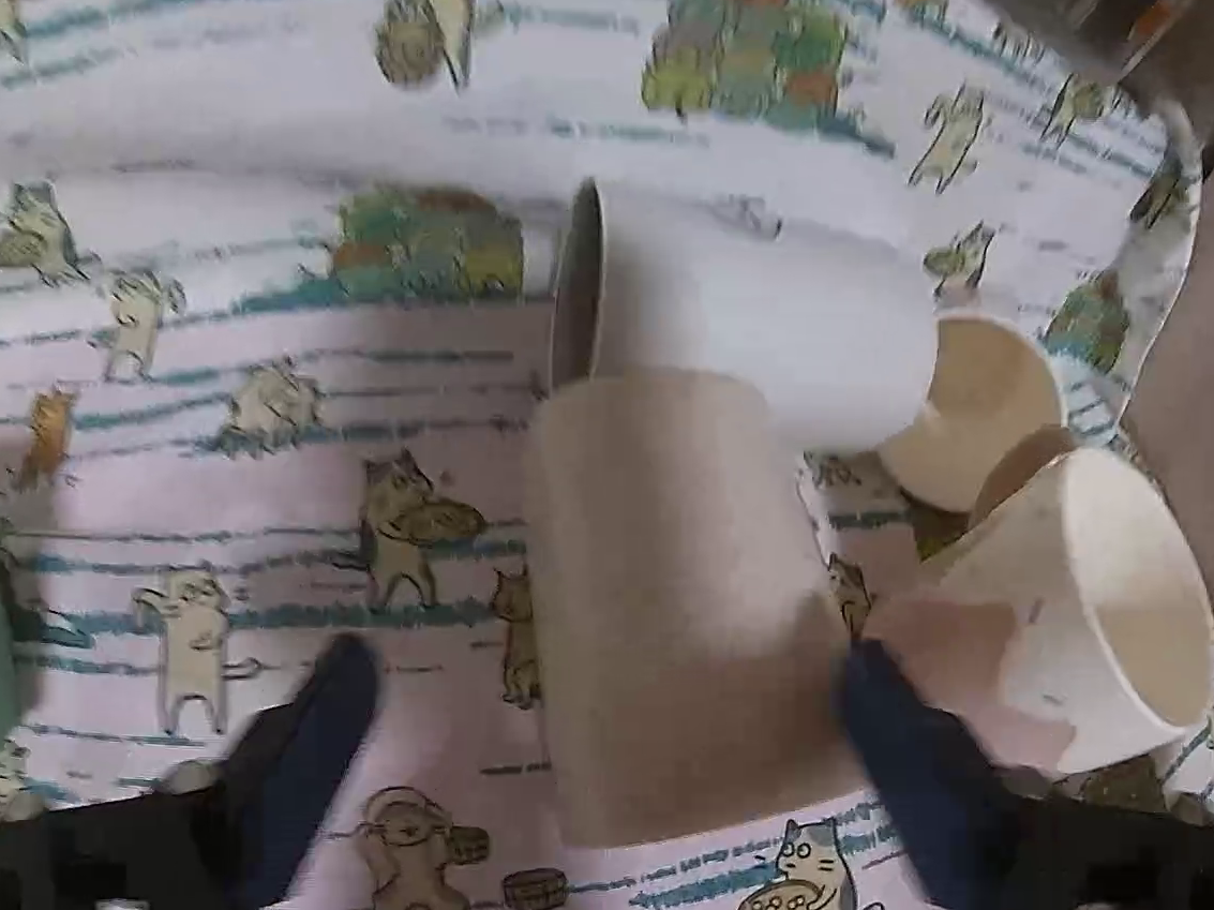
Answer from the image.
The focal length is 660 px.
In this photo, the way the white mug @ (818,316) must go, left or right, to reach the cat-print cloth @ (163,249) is left.
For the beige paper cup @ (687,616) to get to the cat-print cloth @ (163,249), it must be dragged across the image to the left.
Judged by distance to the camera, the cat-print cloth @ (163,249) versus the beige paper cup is farther.
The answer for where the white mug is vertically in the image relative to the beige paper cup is up.
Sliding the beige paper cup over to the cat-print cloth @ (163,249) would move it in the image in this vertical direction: up.
